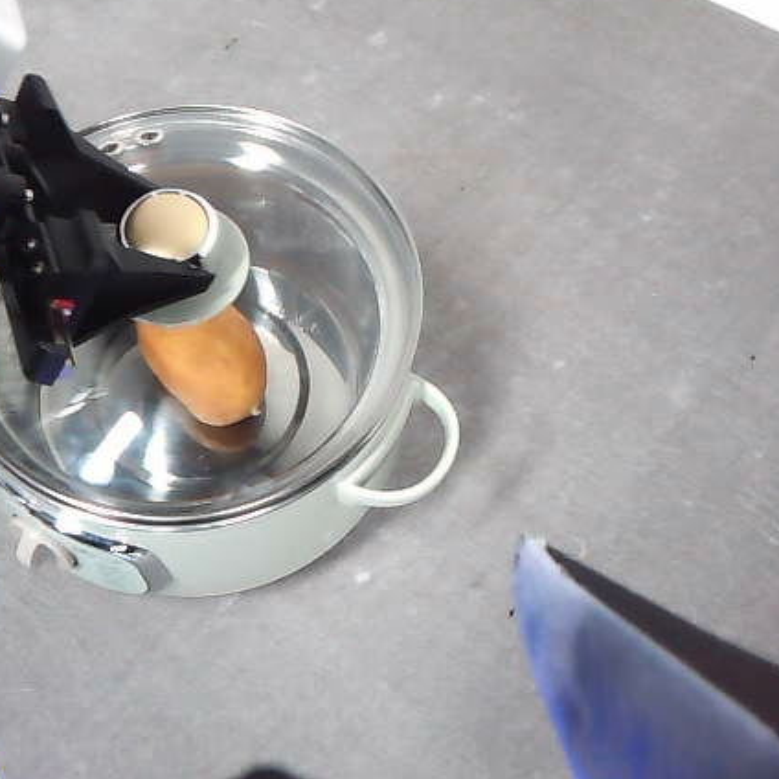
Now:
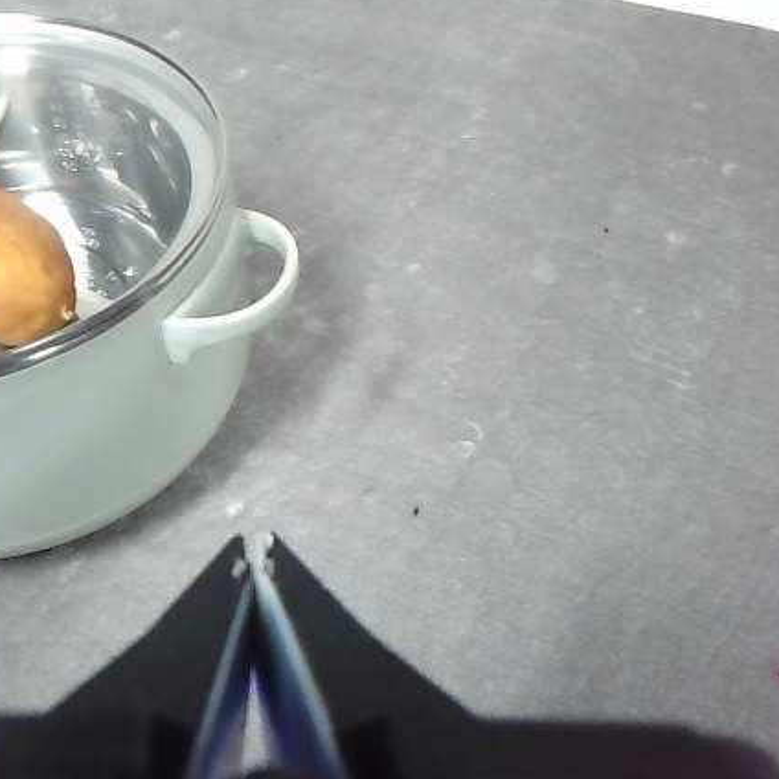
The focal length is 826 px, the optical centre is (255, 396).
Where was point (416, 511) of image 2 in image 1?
[511, 613]
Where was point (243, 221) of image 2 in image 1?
[418, 385]
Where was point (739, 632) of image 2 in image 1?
hidden
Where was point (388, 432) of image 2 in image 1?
[502, 533]
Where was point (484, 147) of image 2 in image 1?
[658, 237]
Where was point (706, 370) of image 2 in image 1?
out of view
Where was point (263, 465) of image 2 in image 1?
[391, 542]
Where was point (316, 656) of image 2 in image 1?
on the gripper
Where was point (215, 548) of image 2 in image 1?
[342, 609]
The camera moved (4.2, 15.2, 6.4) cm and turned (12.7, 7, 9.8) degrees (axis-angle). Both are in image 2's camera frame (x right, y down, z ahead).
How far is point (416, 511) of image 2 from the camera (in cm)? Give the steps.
Same point in image 1: (511, 613)
Lens distortion: small
Without the rotation = (511, 613) rotated by (-12.7, -7, -9.8) degrees = (470, 770)
Disparity in y = 770 - 511 = 259 px
Pixels from centre = 770 - 396 = 374 px
Depth = (focal length · move down - pixels from centre · move ahead) / disparity = (826 · 15.2 - 374 · 6.4) / 259 = (12555.2 - 2393.6) / 259 = 10161.6 / 259 = 39.2 cm
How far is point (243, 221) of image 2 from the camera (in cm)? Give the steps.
Same point in image 1: (418, 385)
Lens distortion: small
Without the rotation = (418, 385) rotated by (-12.7, -7, -9.8) degrees = (329, 549)
Disparity in y = 549 - 221 = 328 px
Pixels from centre = 549 - 396 = 153 px
Depth = (focal length · move down - pixels from centre · move ahead) / disparity = (826 · 15.2 - 153 · 6.4) / 328 = (12555.2 - 979.2) / 328 = 11576 / 328 = 35.3 cm
